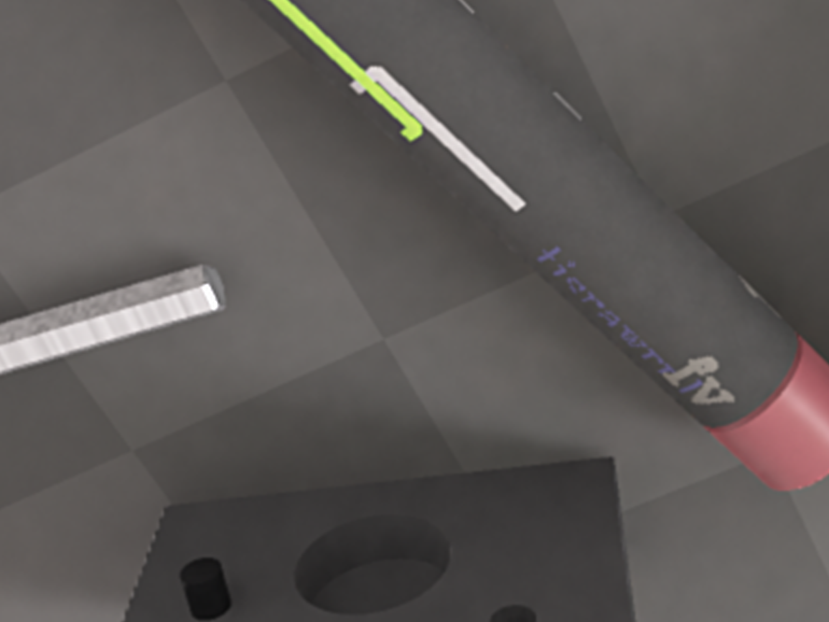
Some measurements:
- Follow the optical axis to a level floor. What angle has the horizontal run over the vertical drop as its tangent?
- around 28 deg
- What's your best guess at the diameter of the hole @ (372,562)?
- around 0.021 m
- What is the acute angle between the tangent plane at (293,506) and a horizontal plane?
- around 90 deg
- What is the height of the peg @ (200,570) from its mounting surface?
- around 0.006 m
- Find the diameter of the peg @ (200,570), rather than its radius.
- around 0.005 m
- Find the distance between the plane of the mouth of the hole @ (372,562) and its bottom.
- around 0.008 m
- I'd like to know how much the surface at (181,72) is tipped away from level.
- around 0 deg
